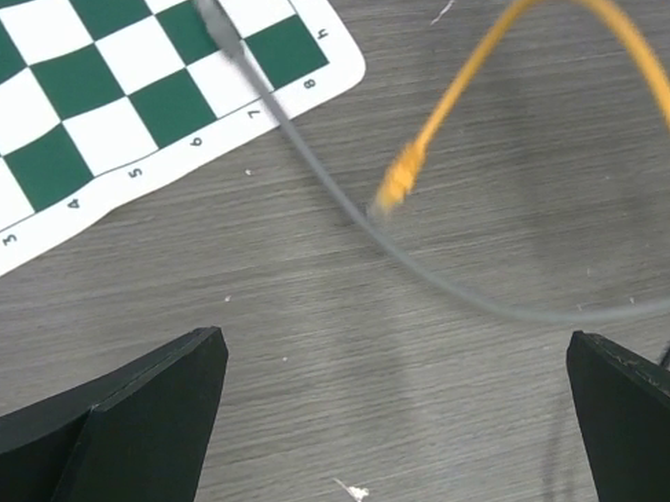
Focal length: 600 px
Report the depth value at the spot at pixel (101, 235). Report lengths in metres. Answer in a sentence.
The distance between the camera and the spot at pixel (101, 235) comes out to 0.340 m.
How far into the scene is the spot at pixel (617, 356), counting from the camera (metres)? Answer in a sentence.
Seen from the camera, the spot at pixel (617, 356) lies at a depth of 0.114 m.
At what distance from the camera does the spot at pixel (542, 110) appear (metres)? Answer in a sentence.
The spot at pixel (542, 110) appears at a camera distance of 0.362 m.
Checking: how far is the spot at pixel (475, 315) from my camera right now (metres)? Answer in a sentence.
Seen from the camera, the spot at pixel (475, 315) lies at a depth of 0.337 m.
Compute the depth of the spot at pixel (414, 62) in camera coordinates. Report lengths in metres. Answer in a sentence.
Relative to the camera, the spot at pixel (414, 62) sits at a depth of 0.365 m.
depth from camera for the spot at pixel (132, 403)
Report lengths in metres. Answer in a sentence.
Along the camera's viewing axis, the spot at pixel (132, 403) is 0.102 m out.
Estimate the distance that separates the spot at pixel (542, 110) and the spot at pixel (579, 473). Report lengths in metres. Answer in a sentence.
The spot at pixel (542, 110) and the spot at pixel (579, 473) sit about 0.220 m from each other.
